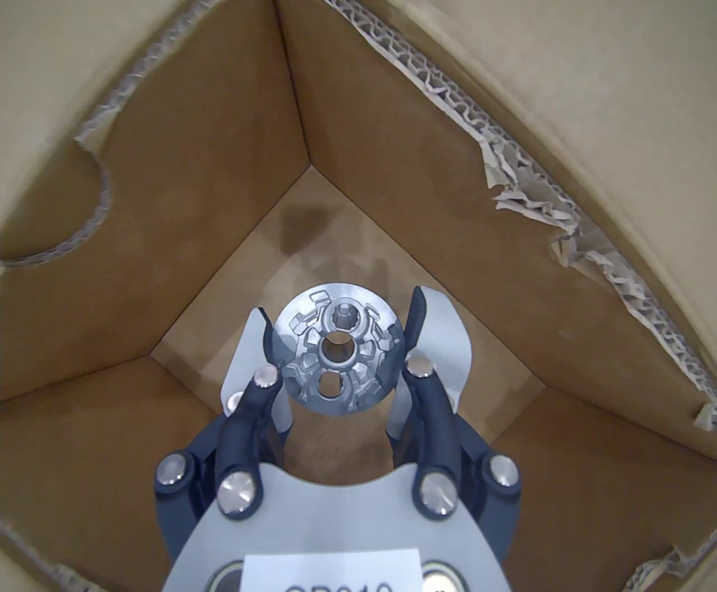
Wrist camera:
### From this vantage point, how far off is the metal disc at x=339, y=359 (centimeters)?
11.6 centimeters.

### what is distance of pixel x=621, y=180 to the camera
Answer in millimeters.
74 millimeters.

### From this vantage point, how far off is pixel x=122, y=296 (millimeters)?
149 millimeters.

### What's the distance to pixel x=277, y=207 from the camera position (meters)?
0.232 meters.

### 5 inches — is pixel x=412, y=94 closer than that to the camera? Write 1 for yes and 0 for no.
1

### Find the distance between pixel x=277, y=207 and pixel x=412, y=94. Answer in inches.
6.6 inches.

